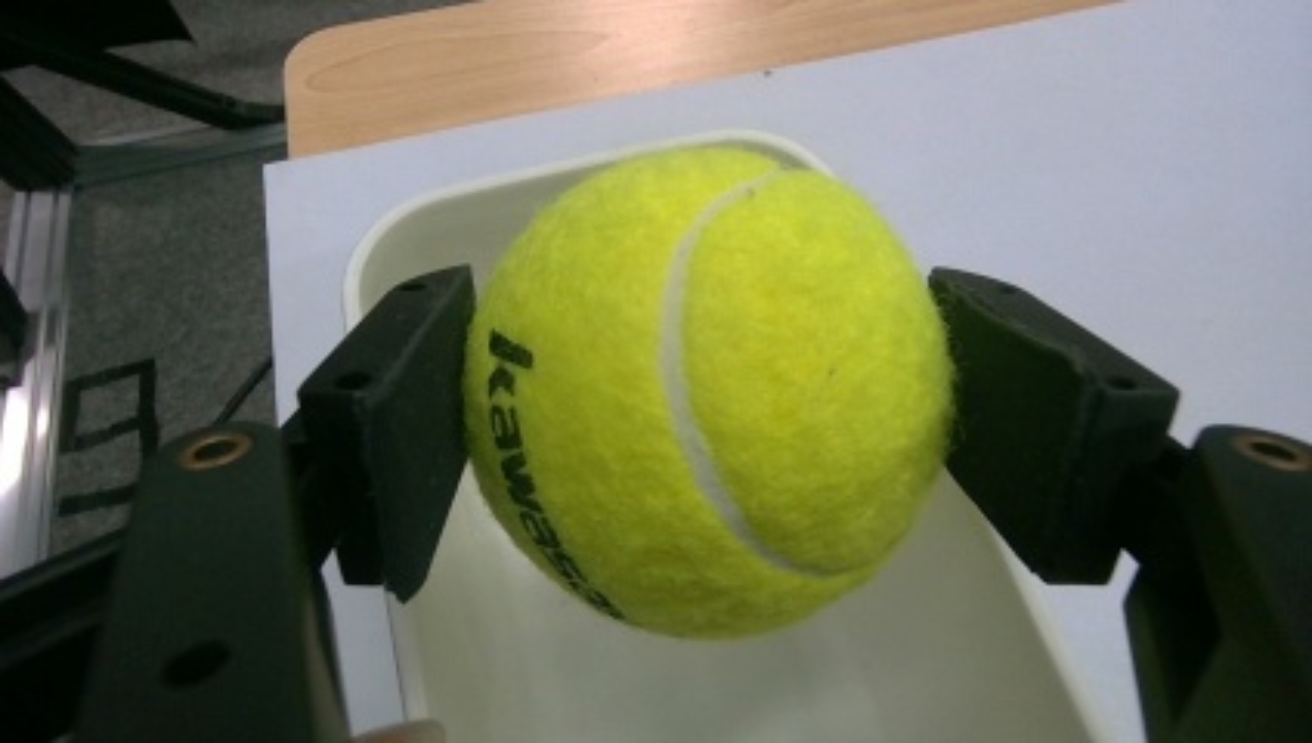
[request] Find the true width of the tennis ball at <707, 373>.
(1) 2.6 inches (2) 1.6 inches
[reply] 1
[request] What's the z-distance of the tennis ball at <707, 373> from the camera?
(1) 1.6 inches (2) 0.9 inches (3) 3.0 inches
[reply] 3
